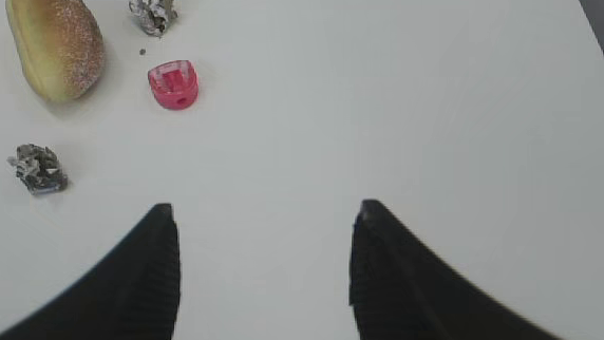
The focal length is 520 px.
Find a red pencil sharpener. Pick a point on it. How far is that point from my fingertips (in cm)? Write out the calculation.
Where the fingertips would meet: pixel (263, 216), depth ≈ 12.1 cm
Red pencil sharpener: pixel (173, 80), depth ≈ 40.7 cm
Forward = object depth - fingertip depth = 40.7 - 12.1 = 28.6 cm
Right of the fingertips ≈ -7.3 cm
Down from the fingertips ≈ -4.6 cm
Straight-line distance = sqrt(forward^2 + right^2 + down^2) = sqrt(28.6^2 + (-7.3)^2 + (-4.6)^2) = 29.9 cm
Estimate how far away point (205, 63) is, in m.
0.44
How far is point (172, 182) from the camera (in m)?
0.37
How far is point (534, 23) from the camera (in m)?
0.48
